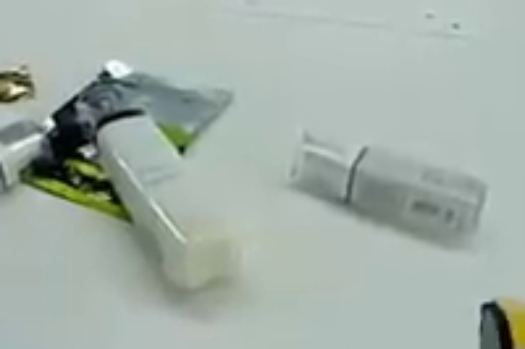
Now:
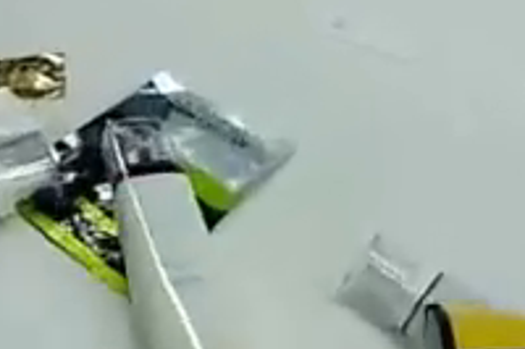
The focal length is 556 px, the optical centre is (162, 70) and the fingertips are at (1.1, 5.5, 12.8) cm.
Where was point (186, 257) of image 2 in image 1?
[161, 166]
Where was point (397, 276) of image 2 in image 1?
[334, 158]
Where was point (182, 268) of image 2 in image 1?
[158, 171]
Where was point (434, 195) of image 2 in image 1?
[356, 106]
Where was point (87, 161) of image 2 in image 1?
[67, 135]
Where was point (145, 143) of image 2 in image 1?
[110, 103]
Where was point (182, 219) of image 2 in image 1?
[153, 144]
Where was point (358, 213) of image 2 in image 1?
[293, 126]
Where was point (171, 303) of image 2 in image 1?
[150, 201]
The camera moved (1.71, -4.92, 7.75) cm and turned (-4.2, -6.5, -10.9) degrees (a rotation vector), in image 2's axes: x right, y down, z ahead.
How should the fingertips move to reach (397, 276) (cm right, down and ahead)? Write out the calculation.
Same point in image 1: (334, 158)
Lens distortion: too large to triangulate
Estimated depth: about 24.0 cm
Right of the camera: about 11.4 cm
Down from the camera: about 10.0 cm
From the fingertips = (right, down, depth) - fingertips = (11.4, 10.0, 24.0) - (1.1, 5.5, 12.8) = (10.3, 4.5, 11.2) cm
Between the fingers? no
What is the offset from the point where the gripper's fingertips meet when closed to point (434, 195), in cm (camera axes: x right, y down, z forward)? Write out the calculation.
Same point in image 1: (356, 106)
Lens distortion: too large to triangulate
Estimated depth: about 32.3 cm
Right of the camera: about 17.6 cm
Down from the camera: about 8.1 cm
From the fingertips = (right, down, depth) - fingertips = (17.6, 8.1, 32.3) - (1.1, 5.5, 12.8) = (16.5, 2.6, 19.5) cm
Between the fingers? no
